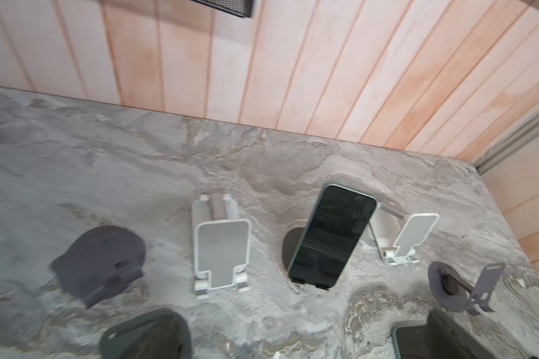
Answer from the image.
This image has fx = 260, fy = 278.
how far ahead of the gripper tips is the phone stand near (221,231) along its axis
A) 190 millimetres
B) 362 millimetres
A) 190 millimetres
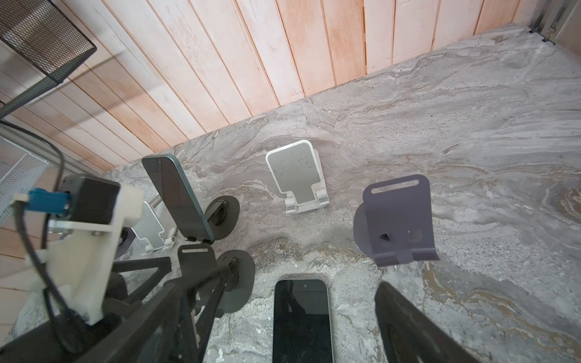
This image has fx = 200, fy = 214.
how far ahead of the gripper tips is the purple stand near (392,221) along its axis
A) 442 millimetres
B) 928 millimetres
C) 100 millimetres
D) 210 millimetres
C) 100 millimetres
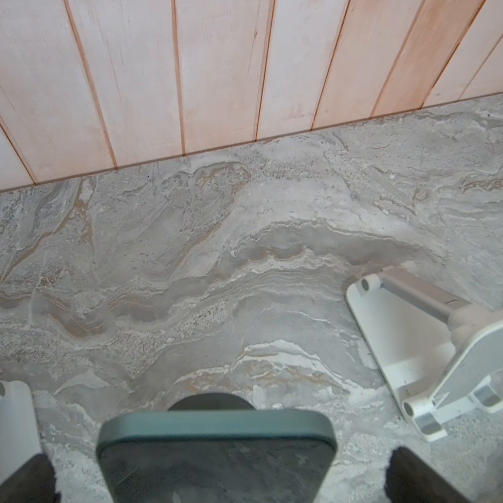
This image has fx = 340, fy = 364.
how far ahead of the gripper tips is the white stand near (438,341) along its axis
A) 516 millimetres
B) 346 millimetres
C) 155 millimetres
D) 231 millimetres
C) 155 millimetres
